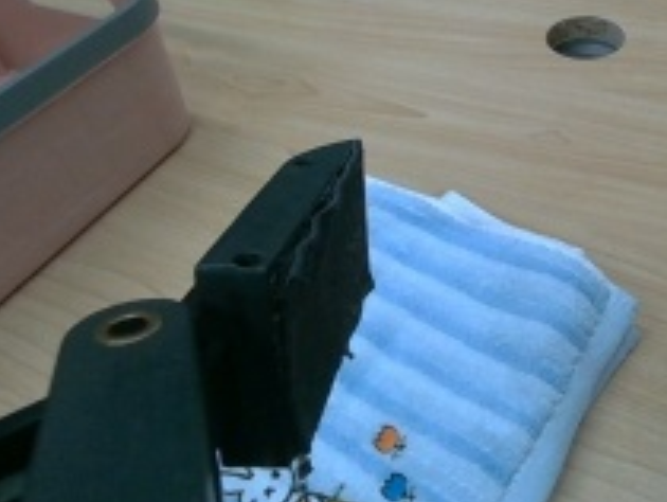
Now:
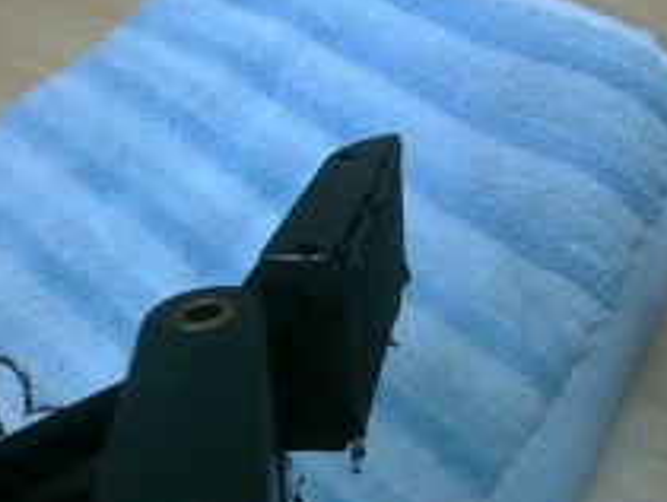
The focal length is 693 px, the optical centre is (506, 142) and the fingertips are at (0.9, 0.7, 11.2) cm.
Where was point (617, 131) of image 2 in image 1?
[562, 303]
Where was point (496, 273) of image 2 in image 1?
[505, 379]
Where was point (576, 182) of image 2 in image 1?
[542, 330]
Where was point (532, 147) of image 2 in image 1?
[519, 314]
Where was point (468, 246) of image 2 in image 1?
[489, 367]
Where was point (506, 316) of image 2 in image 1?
[511, 399]
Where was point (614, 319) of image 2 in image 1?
[565, 399]
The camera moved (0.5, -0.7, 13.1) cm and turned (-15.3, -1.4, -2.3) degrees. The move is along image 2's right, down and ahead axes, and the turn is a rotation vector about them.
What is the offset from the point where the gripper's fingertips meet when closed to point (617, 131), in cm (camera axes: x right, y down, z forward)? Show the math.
Same point in image 1: (562, 303)
Lens distortion: small
Corrected for the turn = (562, 303) rotated by (15.3, 1.4, 2.3) degrees = (575, 118)
Disparity in x = 575 − 617 = -42 px
Pixels from centre = 575 − 506 = 69 px
Depth = (focal length × move right − pixels from centre × move ahead) / disparity = (693 × 0.5 − 69 × 13.1) / (-42) = (346.5 − 903.9) / (-42) = -557.4 / (-42) = 13.3 cm
Right of the camera = (x − centre x) × depth / focal length = (617 − 506) × 13.3 / 693 = 2.1 cm
Down from the camera = (y − centre y) × depth / focal length = (131 − 142) × 13.3 / 693 = -0.2 cm
Offset = (right, down, depth) − fingertips = (2.1, -0.2, 13.3) − (0.9, 0.7, 11.2) = (1.2, -0.9, 2.1) cm
Would closing now pinch that exact spot? no
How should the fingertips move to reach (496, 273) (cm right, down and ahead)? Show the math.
Same point in image 1: (505, 379)
Lens distortion: small
Corrected for the turn = (505, 379) rotated by (15.3, 1.4, 2.3) degrees = (516, 186)
Disparity in y = 186 − 273 = -87 px
Pixels from centre = 186 − 142 = 44 px
Depth = (focal length × move down − pixels from centre × move ahead) / disparity = (693 × (-0.7) − 44 × 13.1) / (-87) = (-485.1 − 576.4) / (-87) = -1061.5 / (-87) = 12.2 cm
Right of the camera = (x − centre x) × depth / focal length = (496 − 506) × 12.2 / 693 = -0.2 cm
Down from the camera = (y − centre y) × depth / focal length = (273 − 142) × 12.2 / 693 = 2.3 cm
Offset = (right, down, depth) − fingertips = (-0.2, 2.3, 12.2) − (0.9, 0.7, 11.2) = (-1.1, 1.6, 1.0) cm
Would closing now pinch that exact spot? no
